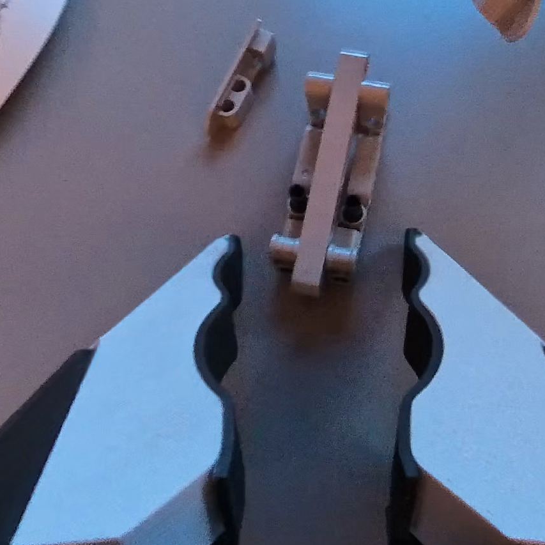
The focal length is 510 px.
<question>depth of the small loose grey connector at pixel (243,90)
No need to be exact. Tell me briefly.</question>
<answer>Roughly 17 centimeters.</answer>
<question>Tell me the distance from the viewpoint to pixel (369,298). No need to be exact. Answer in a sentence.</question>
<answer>I'd estimate 15 centimeters.</answer>
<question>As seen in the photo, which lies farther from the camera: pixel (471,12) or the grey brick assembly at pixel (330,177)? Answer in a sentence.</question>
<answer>Pixel (471,12) is farther.</answer>
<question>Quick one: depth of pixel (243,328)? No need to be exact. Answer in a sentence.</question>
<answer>I'd estimate 15 centimeters.</answer>
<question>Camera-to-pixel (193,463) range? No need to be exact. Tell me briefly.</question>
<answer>Looks like 7 centimeters.</answer>
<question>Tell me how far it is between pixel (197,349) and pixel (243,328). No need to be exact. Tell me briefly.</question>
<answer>Roughly 6 centimeters.</answer>
